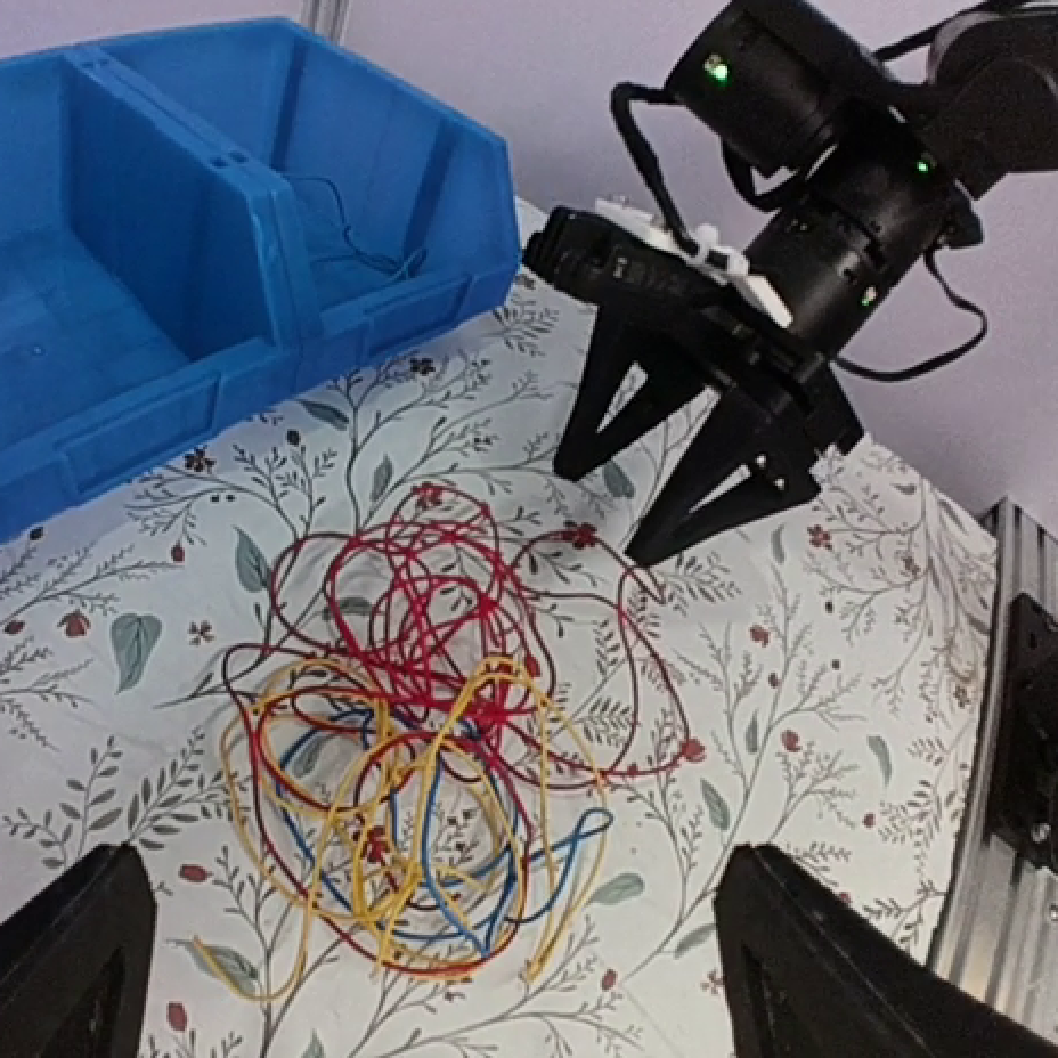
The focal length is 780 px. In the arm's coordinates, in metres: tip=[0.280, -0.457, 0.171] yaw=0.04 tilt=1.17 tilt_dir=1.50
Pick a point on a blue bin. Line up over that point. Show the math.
Blue bin: pixel (87, 299)
Spot straight below the gripper: (298, 984)
Error right in the picture ≈ -0.152 m
Error up in the picture ≈ 0.308 m
Picture right, in the arm's axes = (cos(yaw), sin(yaw)) = (cos(0.04), sin(0.04)) = (0.999, 0.040)
Picture up, in the arm's axes = (-sin(yaw), cos(yaw)) = (-0.040, 0.999)
Move = error right × picture right + error up × picture up = -0.152 × (0.999, 0.040) + 0.308 × (-0.040, 0.999) = (-0.164, 0.302) m
Target = tip + move = (0.280, -0.457) + (-0.164, 0.302) = (0.116, -0.155) m
Distance to move = √((-0.164)² + 0.302²) = 0.344 m
Lined up before the move (within 0.02 m)? 0.344 ≥ 0.02, so no
